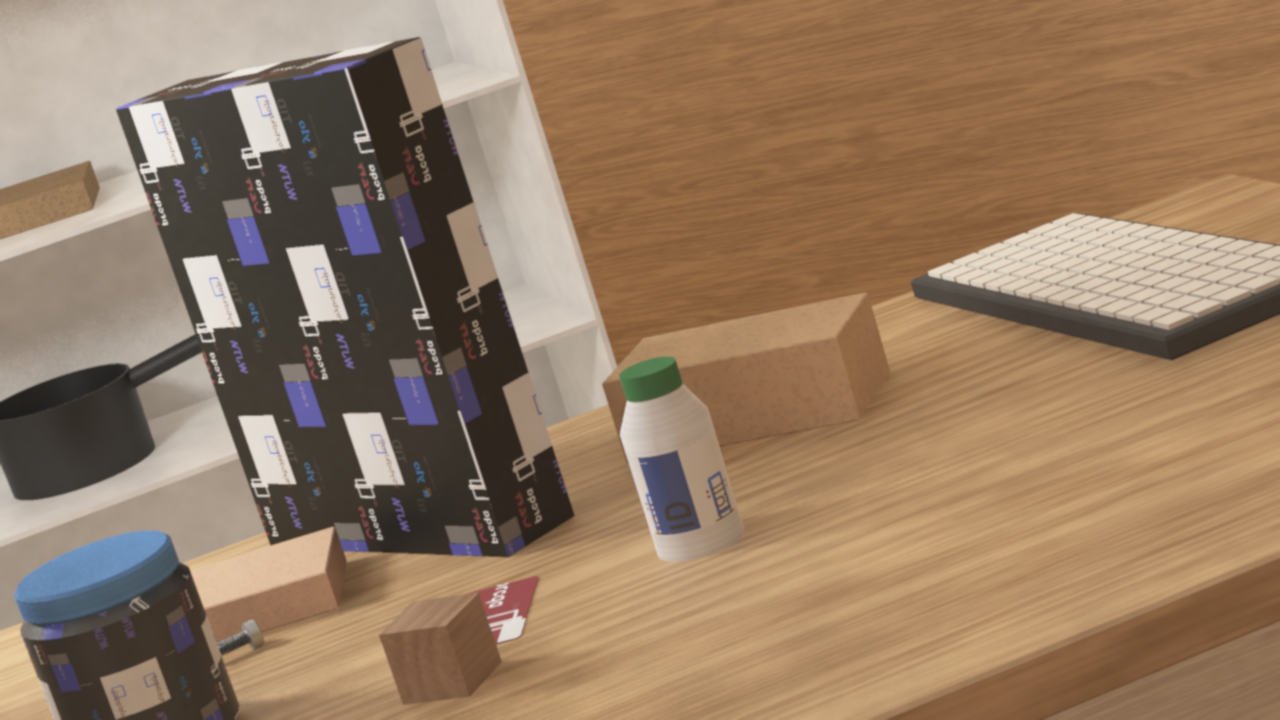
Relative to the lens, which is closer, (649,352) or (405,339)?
(405,339)

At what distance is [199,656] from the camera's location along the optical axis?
1241 millimetres

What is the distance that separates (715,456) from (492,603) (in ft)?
0.46

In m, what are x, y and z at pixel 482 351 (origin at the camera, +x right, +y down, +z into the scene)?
(-0.085, -0.005, 1.386)

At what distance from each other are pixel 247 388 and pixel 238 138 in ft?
0.54

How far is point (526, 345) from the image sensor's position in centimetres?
281.8

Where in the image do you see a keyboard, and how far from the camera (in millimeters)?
(1117, 283), 1492 millimeters

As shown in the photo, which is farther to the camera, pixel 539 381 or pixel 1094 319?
pixel 539 381

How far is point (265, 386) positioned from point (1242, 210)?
627 mm

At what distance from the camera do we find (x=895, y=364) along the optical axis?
1.53 m

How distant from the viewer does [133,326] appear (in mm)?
2993

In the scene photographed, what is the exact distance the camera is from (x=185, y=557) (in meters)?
3.06

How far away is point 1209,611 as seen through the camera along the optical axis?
3.562 feet

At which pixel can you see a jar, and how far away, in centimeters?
[123, 634], 121.4 centimeters

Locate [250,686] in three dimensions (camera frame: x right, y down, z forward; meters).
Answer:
(-0.200, 0.168, 1.319)

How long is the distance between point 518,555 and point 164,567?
0.23 m

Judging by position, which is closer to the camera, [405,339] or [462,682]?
[462,682]

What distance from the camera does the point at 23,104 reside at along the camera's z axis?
9.568 feet

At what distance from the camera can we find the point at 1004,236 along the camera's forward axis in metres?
4.25
